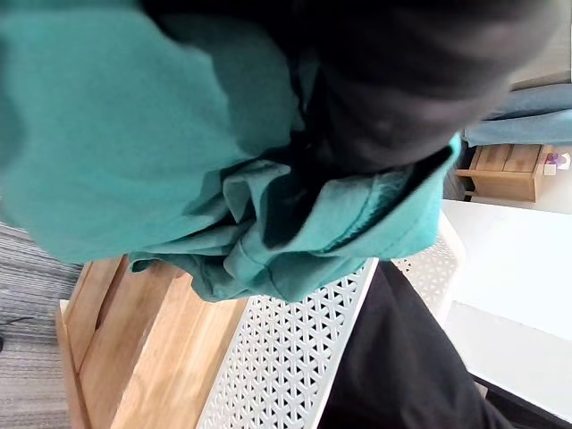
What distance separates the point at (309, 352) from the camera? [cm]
20.8
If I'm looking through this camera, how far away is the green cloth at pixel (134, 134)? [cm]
6.7
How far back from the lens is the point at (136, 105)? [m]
0.063
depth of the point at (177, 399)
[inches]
8.7
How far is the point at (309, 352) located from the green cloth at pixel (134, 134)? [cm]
19.4
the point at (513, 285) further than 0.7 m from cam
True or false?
true
